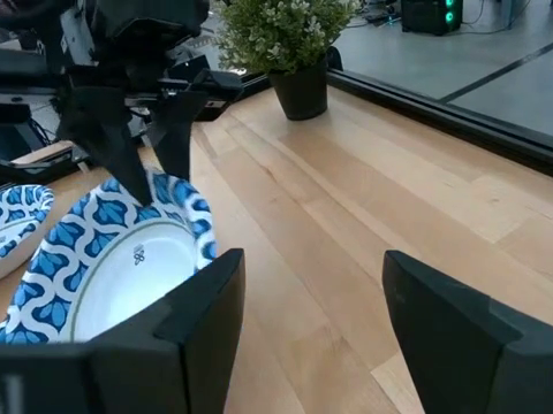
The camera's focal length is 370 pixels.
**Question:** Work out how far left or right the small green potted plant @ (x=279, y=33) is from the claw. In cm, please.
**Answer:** Maybe 1.8 cm left.

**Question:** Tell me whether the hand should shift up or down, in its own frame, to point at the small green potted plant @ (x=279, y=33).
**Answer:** Move the gripper up.

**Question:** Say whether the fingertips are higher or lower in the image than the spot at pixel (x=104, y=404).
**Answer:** The fingertips are higher in the image.

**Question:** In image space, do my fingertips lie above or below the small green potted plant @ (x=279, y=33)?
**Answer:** In the frame, the fingertips are below the small green potted plant @ (x=279, y=33).

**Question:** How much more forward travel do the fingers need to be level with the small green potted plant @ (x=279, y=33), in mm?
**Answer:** 389 mm in the pointing direction.

